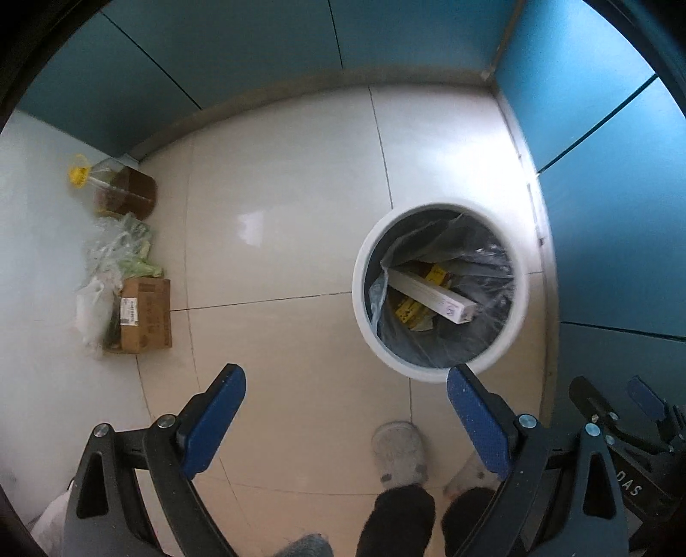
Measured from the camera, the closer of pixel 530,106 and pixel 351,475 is pixel 530,106.
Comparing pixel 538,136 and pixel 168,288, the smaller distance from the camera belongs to pixel 538,136.
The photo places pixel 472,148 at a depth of 542 millimetres.
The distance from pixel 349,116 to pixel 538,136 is 471 millimetres.
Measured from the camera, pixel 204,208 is 625 millimetres away.
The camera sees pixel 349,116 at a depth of 584 millimetres.
